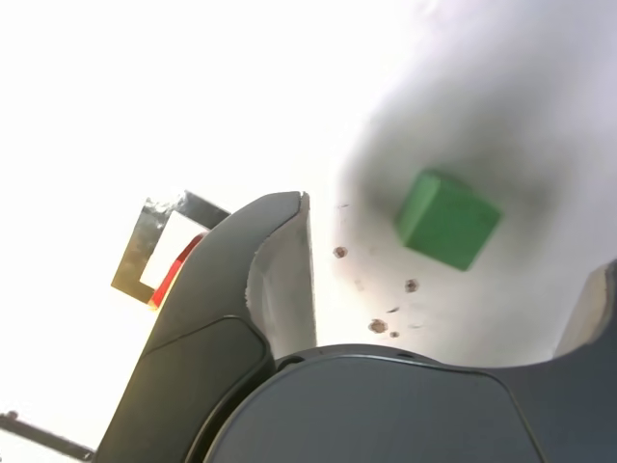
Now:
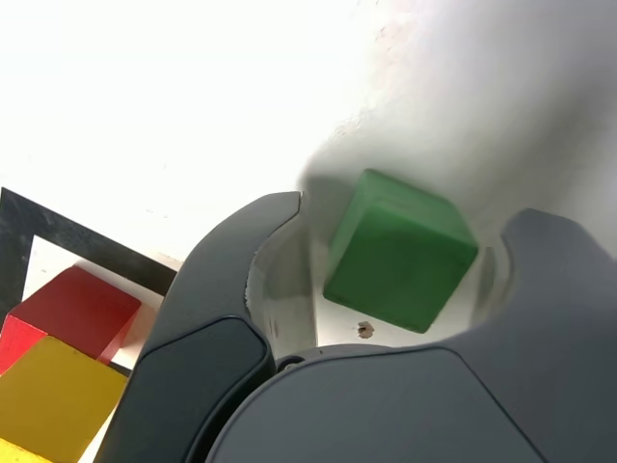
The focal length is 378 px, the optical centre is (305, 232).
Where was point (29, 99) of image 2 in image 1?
[197, 113]
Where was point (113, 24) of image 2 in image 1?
[269, 68]
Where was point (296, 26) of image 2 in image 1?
[389, 77]
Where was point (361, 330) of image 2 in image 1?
[408, 285]
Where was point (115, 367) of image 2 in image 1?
hidden
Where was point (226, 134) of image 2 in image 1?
[333, 142]
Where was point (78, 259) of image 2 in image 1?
[203, 231]
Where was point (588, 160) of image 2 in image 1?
[561, 168]
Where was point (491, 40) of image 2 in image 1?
[505, 93]
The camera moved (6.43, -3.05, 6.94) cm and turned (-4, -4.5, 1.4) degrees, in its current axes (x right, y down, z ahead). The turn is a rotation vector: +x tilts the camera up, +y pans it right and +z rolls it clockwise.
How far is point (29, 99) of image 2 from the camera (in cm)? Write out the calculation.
Match in image 1: (197, 113)
Lens distortion: small
With the camera's turn undone = (197, 113) rotated by (4, 4.5, -1.4) degrees = (223, 88)
Parallax in x = 223 - 29 = 194 px
Pixels from centre = 223 - 305 = -82 px
Depth = (focal length * move right - pixels from centre * move ahead) / parallax = (378 * 6.43 - (-82) * 6.94) / 194 = (2430.54 - (-569.08)) / 194 = 2999.62 / 194 = 15.5 cm
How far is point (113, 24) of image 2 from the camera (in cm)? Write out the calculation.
Match in image 1: (269, 68)
Lens distortion: small
With the camera's turn undone = (269, 68) rotated by (4, 4.5, -1.4) degrees = (294, 37)
Parallax in x = 294 - 113 = 181 px
Pixels from centre = 294 - 305 = -11 px
Depth = (focal length * move right - pixels from centre * move ahead) / parallax = (378 * 6.43 - (-11) * 6.94) / 181 = (2430.54 - (-76.34)) / 181 = 2506.88 / 181 = 13.9 cm
